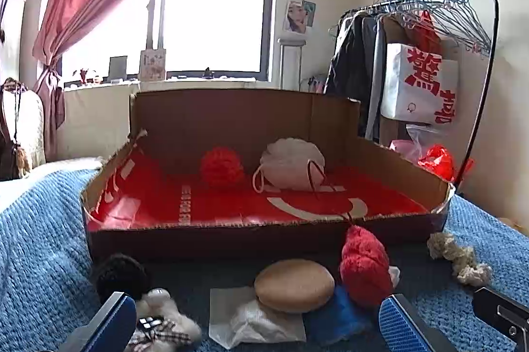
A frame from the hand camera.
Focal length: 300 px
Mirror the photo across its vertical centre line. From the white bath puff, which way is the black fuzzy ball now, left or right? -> Right.
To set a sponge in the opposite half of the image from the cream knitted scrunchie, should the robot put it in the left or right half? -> Left.
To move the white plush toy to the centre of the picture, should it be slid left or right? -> Right.
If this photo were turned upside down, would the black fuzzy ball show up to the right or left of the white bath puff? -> Right.
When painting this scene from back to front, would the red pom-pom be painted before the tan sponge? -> Yes.
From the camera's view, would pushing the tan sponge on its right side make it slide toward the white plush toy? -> Yes.
